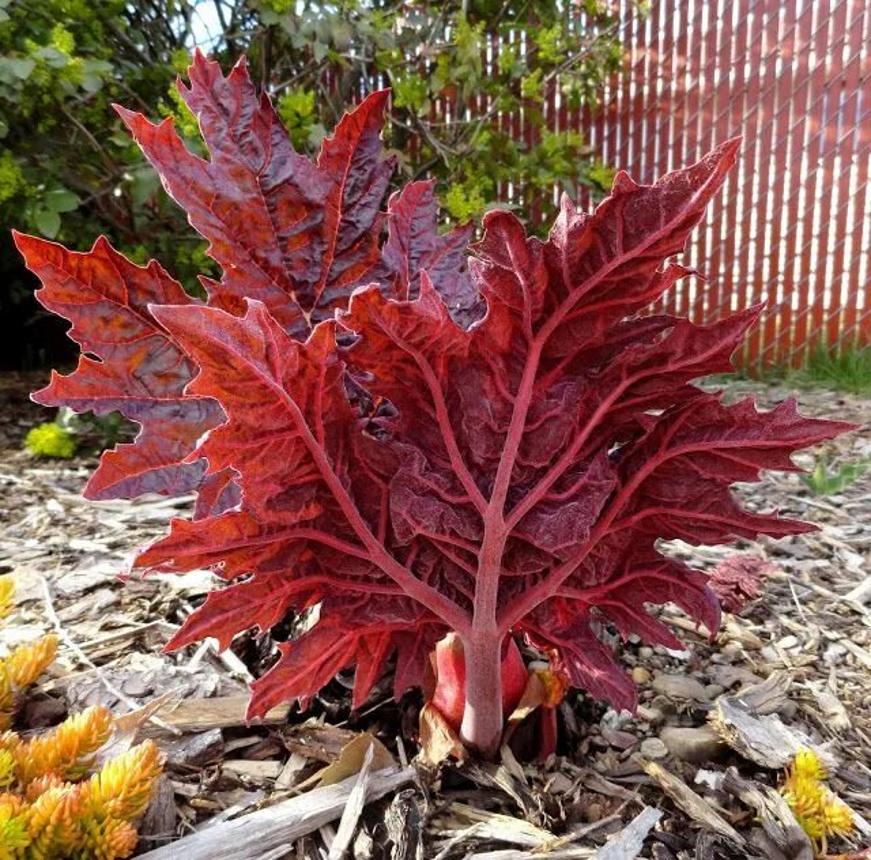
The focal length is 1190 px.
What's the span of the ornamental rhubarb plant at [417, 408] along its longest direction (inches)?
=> 14.0 inches
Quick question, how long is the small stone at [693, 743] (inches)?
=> 1.3 inches
